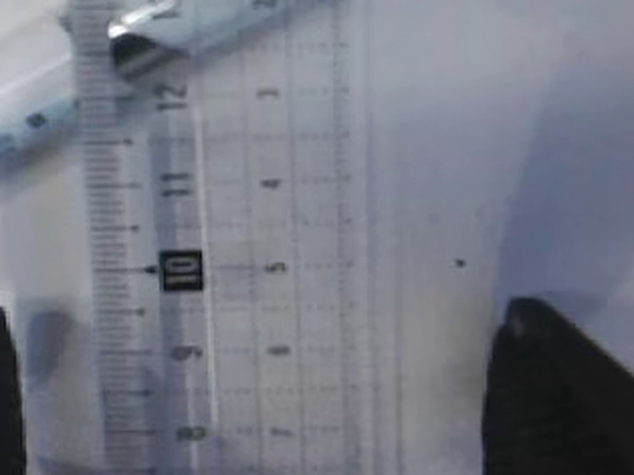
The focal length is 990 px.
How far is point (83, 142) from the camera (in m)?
0.119
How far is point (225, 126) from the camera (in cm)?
11.8
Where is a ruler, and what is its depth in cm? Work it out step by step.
Location: (245, 352)
Opposite edges: (85, 186), (366, 176)
Span in the image = sqrt((366 - 85)^2 + (186 - 176)^2) = 281 px
Real span: about 3.4 cm
Distance = focal length * real span / span in the image = 990 * 3.4 / 281 = 12.0 cm
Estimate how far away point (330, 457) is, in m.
0.127
